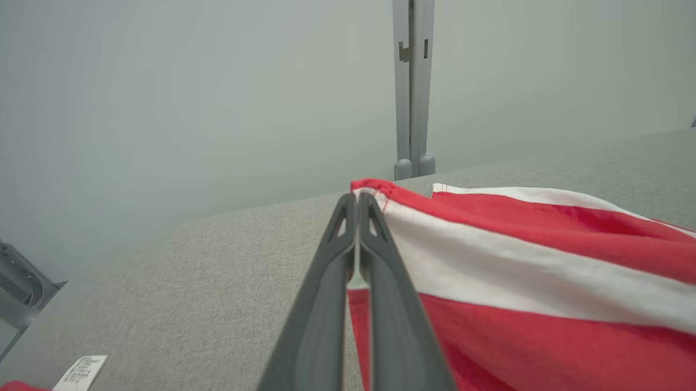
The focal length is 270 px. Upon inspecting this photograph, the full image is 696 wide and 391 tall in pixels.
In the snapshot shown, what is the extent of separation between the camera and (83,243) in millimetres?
615

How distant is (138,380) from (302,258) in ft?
0.496

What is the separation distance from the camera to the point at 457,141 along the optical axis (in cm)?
65.3

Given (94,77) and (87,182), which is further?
(87,182)

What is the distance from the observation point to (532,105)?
0.628 m

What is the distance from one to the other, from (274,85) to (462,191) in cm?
39.2

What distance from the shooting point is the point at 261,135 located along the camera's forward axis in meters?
0.557

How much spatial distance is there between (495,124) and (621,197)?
40.9 centimetres

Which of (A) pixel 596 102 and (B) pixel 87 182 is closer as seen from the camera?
(B) pixel 87 182

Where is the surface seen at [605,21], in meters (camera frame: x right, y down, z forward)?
(0.563, -0.381, 0.543)

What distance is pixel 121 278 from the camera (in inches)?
11.17

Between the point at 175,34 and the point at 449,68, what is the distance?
20.39 inches

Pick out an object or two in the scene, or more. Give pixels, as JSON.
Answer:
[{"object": "white-striped hem", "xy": [391, 219]}]

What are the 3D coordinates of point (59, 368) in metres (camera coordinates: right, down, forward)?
(-0.240, 0.145, 0.208)

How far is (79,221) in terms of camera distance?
23.08 inches

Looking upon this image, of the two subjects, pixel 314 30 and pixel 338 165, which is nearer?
pixel 314 30

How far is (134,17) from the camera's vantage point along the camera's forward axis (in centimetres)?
41.1

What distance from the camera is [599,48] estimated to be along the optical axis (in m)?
0.576
